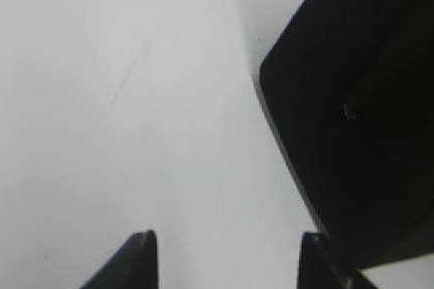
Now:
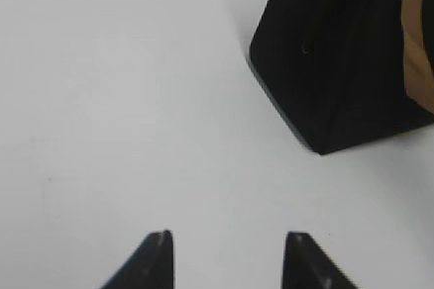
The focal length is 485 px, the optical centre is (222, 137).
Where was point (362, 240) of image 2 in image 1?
out of view
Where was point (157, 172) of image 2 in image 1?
out of view
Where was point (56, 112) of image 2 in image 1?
out of view
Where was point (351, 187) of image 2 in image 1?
out of view
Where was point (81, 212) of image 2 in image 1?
out of view
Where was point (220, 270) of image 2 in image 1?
out of view
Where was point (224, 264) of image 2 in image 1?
out of view
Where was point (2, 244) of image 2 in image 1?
out of view
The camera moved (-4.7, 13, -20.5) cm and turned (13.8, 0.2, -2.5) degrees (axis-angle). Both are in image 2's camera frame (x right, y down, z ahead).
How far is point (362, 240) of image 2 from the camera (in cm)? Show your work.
Match in image 1: out of view, so can't triangulate
Depth by eye ≈ 40.3 cm
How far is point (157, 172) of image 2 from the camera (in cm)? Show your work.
Match in image 1: out of view, so can't triangulate
Depth by eye ≈ 41.5 cm
